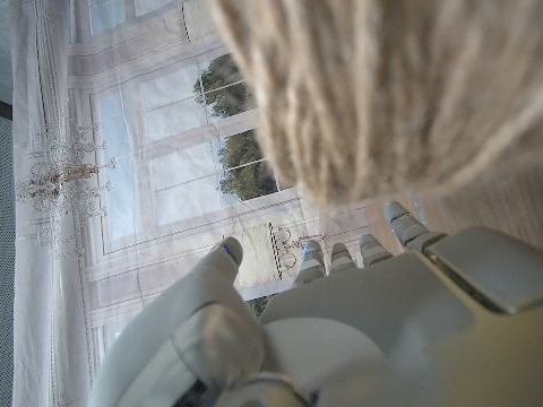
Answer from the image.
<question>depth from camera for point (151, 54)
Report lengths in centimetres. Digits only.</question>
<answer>68.0</answer>
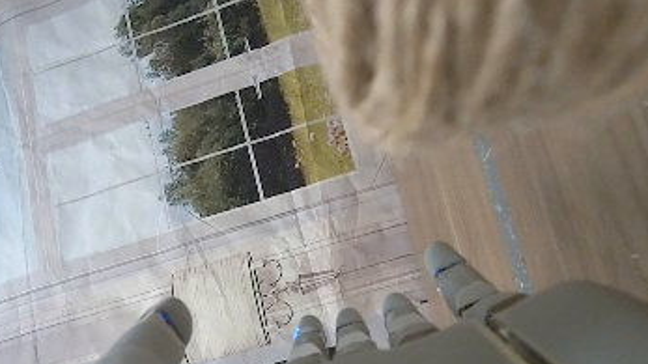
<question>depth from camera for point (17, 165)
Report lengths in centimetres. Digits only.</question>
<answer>55.6</answer>
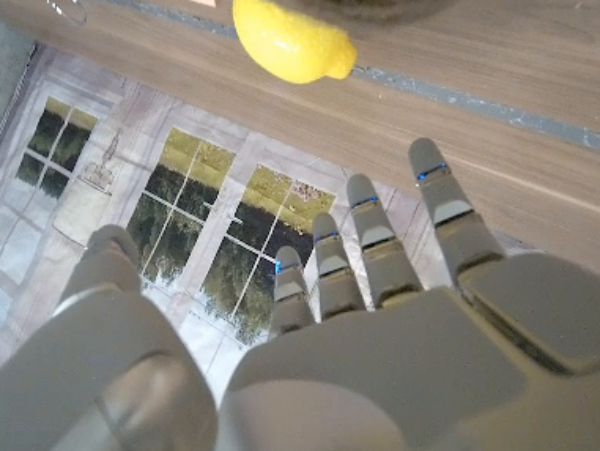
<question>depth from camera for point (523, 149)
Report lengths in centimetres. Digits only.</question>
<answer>29.5</answer>
